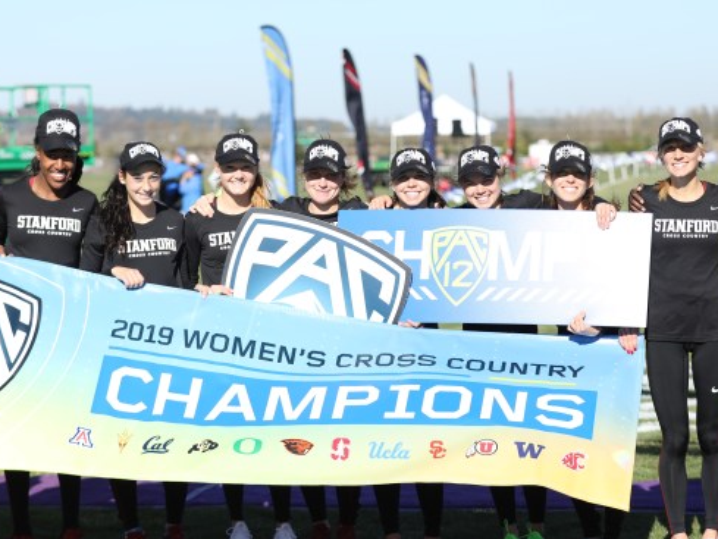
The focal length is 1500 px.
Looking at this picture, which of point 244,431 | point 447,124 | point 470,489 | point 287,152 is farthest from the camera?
point 447,124

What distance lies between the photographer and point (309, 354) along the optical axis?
24.3ft

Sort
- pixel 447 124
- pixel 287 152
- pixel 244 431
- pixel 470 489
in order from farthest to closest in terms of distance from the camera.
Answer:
1. pixel 447 124
2. pixel 287 152
3. pixel 470 489
4. pixel 244 431

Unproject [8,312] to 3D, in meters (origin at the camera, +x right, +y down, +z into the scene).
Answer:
(-1.79, 0.22, 7.61)

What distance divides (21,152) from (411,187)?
71.0 feet

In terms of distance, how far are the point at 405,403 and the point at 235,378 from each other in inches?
33.8

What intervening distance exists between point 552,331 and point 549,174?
35.9 ft

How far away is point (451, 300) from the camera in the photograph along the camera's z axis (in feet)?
25.5

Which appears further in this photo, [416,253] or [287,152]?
[287,152]

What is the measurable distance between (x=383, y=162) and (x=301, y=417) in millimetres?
50794

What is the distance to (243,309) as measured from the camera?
7.52 m

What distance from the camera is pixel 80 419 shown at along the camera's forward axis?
7.47 metres

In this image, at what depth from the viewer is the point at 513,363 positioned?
730 centimetres

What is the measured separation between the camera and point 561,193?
7.81 metres

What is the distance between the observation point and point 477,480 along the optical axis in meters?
7.17

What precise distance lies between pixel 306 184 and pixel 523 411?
5.58 feet

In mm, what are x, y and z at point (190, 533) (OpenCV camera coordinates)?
(-997, 1560, 8785)

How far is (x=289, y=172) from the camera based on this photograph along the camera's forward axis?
18394mm

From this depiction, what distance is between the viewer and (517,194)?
8.19m

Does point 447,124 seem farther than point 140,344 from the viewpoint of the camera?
Yes

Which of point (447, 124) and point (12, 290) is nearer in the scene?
point (12, 290)

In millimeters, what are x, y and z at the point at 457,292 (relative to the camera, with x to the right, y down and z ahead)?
(510, 122, 7768)

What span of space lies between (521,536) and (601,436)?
4.40ft
